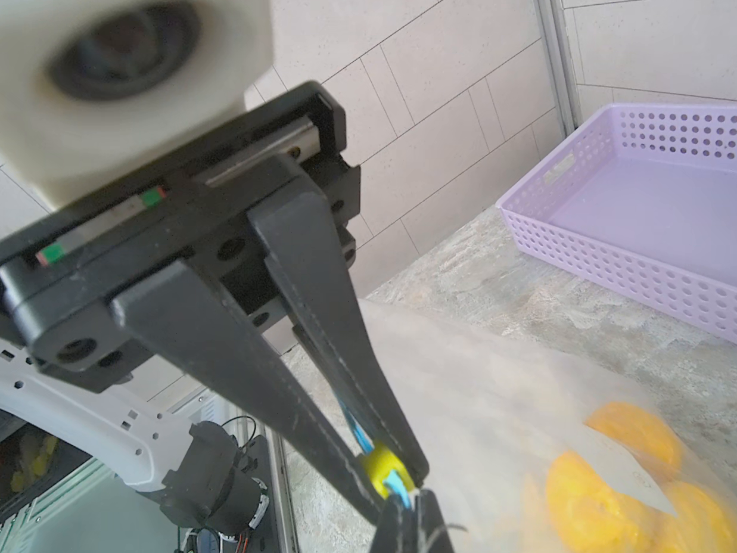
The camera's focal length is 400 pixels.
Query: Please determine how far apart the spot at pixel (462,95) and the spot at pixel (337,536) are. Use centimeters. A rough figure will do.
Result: approximately 66 centimeters
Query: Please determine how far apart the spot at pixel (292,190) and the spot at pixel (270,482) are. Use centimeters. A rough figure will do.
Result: approximately 53 centimeters
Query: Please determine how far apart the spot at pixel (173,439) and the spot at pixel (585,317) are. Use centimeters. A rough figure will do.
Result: approximately 48 centimeters
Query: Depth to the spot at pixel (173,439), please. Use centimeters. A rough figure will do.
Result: approximately 45 centimeters
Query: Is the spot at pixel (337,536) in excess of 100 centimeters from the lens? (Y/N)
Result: N
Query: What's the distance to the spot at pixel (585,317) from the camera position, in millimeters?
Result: approximately 465 millimeters
